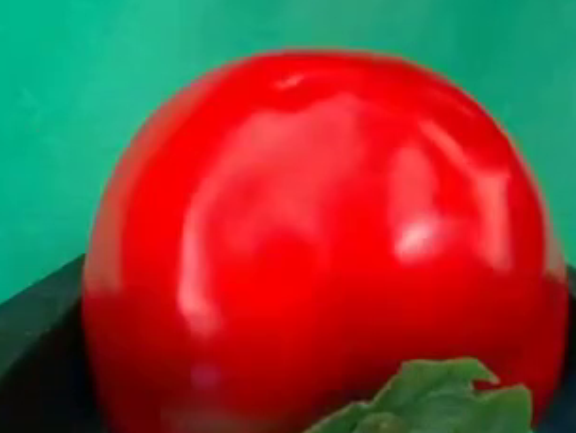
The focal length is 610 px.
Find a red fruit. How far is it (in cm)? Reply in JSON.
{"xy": [323, 248], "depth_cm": 6.5}
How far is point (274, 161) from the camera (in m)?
0.069
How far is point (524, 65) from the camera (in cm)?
26.2
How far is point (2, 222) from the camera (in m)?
0.181
